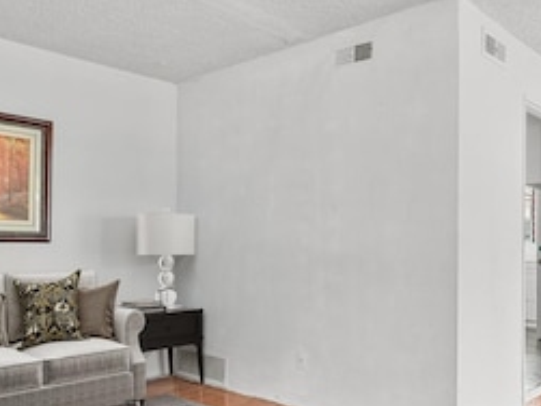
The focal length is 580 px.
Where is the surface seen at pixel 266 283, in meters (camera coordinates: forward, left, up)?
(4.56, 0.01, -0.65)

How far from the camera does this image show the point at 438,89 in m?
3.49

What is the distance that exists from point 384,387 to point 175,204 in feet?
8.90

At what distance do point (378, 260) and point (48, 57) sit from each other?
3008 mm

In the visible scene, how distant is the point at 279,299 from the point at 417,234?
134 cm

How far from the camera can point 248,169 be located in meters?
4.77

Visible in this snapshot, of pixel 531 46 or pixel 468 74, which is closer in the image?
pixel 468 74

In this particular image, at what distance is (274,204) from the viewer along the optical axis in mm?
4530

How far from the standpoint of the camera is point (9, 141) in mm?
4541

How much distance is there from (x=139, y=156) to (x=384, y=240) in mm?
2509

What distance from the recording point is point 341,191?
403 centimetres

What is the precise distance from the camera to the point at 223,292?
4928 millimetres

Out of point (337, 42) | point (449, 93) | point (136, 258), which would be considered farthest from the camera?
point (136, 258)

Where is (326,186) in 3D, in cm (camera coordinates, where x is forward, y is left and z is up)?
(413, -42, 10)

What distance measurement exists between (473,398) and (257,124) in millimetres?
2611

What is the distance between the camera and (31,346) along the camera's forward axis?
155 inches

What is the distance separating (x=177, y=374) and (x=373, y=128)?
2837mm

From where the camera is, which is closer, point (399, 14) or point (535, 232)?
point (399, 14)

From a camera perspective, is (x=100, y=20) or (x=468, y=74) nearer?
(x=468, y=74)

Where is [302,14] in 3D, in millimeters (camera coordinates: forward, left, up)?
(3888, -237, 1201)

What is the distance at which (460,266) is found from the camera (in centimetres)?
335

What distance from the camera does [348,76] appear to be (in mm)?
4056

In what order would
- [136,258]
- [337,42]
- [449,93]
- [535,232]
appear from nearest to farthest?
1. [449,93]
2. [337,42]
3. [136,258]
4. [535,232]
